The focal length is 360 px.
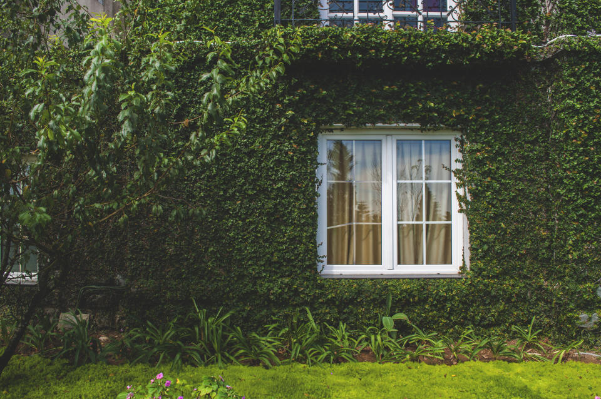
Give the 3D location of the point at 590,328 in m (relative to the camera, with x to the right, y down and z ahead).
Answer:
(3.40, 1.52, 4.24)

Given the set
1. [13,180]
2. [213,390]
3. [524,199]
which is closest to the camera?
[213,390]

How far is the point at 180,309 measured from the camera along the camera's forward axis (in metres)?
4.51

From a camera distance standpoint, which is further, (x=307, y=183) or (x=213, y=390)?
(x=307, y=183)

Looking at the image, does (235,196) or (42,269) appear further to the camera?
(235,196)

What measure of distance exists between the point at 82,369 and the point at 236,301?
1.69m

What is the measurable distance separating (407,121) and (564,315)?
2995 millimetres

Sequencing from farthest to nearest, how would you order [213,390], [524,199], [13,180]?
[524,199] > [13,180] > [213,390]

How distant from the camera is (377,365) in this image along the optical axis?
3748 mm

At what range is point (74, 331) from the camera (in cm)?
391

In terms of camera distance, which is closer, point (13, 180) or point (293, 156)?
point (13, 180)

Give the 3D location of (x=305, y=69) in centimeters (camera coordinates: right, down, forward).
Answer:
(6, -166, 461)

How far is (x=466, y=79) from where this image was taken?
15.3ft

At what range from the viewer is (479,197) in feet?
15.0

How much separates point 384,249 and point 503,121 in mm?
2217

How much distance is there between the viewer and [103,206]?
293 cm

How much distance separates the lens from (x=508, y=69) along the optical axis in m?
4.61

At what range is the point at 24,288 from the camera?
487 centimetres

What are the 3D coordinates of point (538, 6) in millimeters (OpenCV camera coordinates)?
(3120, -2537, 4742)

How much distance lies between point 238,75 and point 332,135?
1.46 metres

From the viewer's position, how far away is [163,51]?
103 inches

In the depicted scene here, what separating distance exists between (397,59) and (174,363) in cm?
422

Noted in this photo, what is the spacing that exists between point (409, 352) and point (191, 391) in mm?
2335
